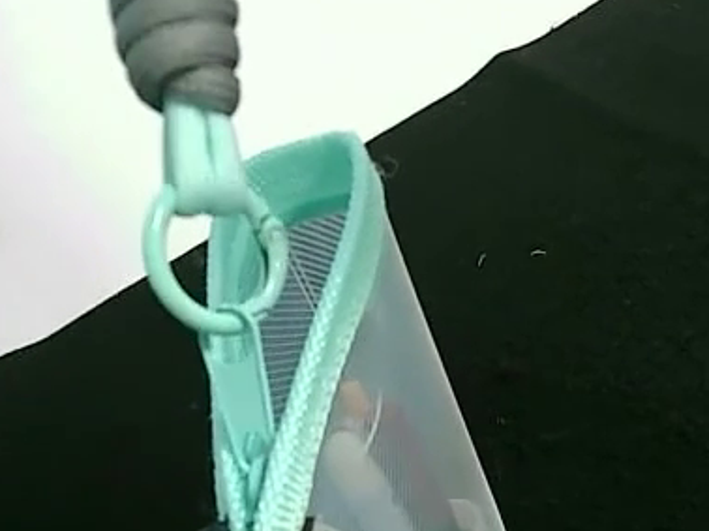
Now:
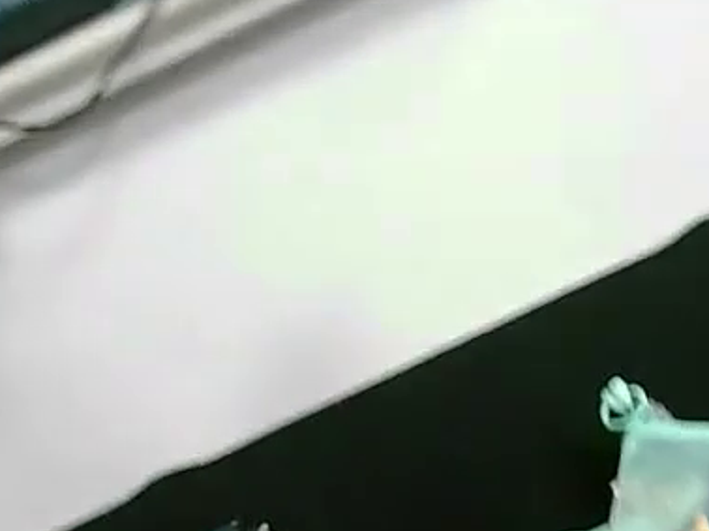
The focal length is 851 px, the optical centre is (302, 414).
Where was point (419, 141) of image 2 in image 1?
out of view
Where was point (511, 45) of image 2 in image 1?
out of view
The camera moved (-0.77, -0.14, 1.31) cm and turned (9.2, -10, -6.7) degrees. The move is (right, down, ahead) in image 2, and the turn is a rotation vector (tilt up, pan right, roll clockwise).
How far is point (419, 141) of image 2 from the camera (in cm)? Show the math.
In image 1: out of view, so can't triangulate
Depth by eye ≈ 53.5 cm
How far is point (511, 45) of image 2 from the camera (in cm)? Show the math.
In image 1: out of view, so can't triangulate
Depth by eye ≈ 52.5 cm
